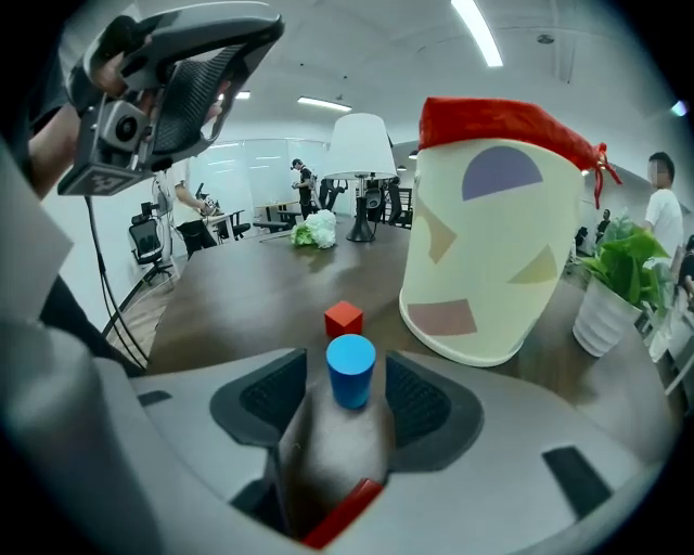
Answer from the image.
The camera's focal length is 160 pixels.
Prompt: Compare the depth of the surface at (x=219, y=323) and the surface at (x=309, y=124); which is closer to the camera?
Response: The surface at (x=219, y=323).

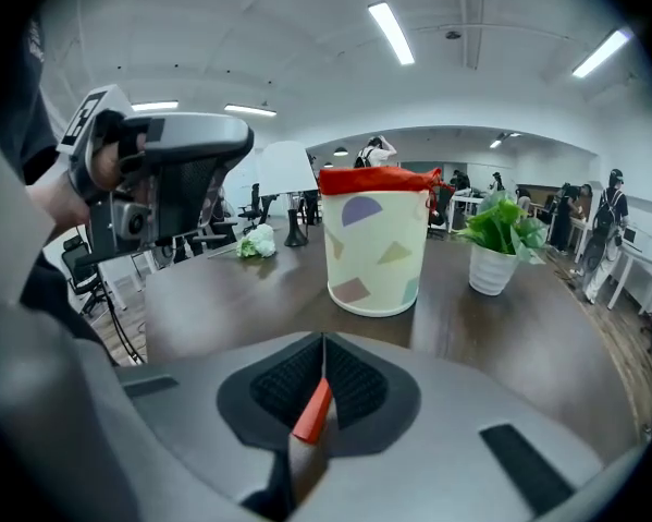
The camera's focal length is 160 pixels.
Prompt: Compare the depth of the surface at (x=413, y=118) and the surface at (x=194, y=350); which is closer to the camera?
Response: The surface at (x=194, y=350).

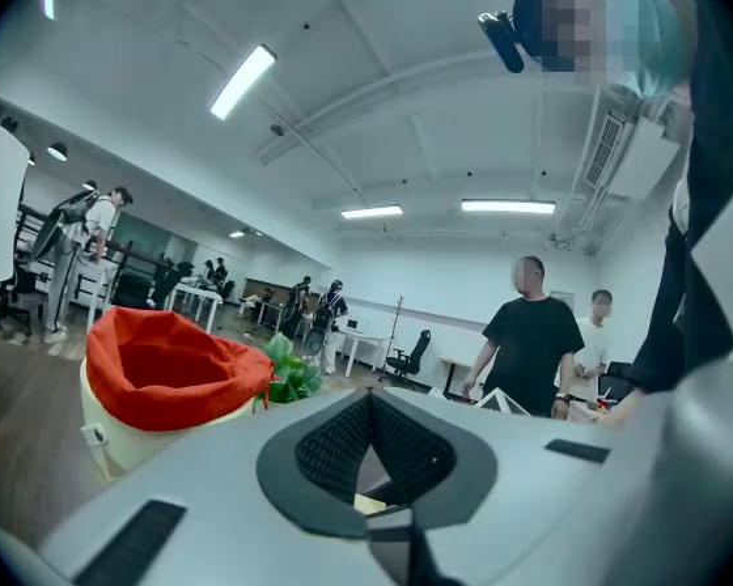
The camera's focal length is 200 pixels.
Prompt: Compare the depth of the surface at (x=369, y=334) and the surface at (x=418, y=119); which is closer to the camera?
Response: The surface at (x=418, y=119).

